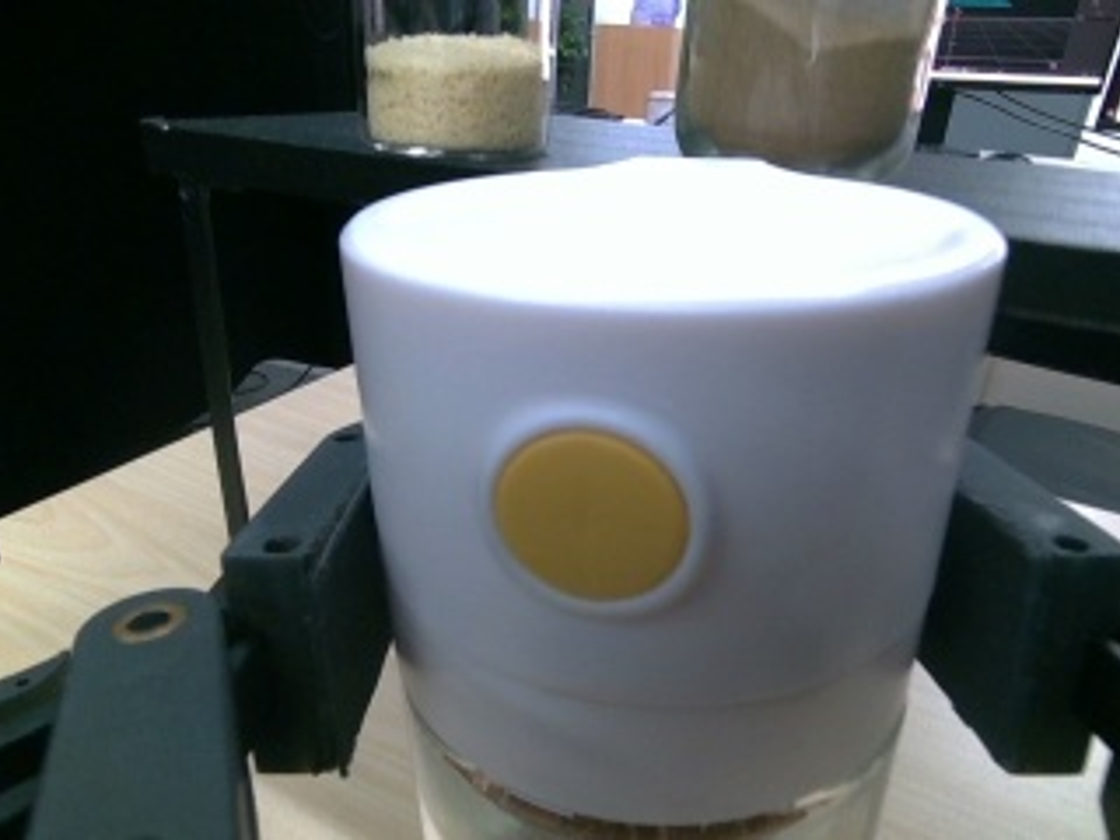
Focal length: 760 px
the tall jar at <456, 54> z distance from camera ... 20.5 cm
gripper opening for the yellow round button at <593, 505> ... 1.5 cm
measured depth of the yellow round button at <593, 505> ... 5.8 cm
